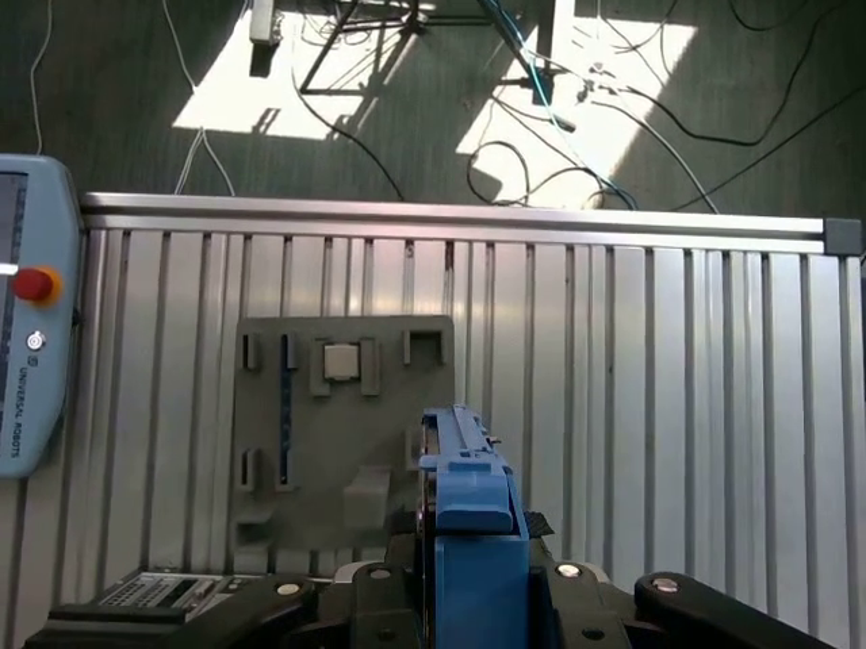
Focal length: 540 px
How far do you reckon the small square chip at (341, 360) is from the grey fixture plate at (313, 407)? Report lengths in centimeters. 5.3
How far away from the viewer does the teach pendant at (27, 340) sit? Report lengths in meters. 0.479
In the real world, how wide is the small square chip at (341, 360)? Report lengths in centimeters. 3.1
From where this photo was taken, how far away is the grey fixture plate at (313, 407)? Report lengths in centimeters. 50.7
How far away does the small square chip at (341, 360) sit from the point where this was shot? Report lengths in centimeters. 50.3
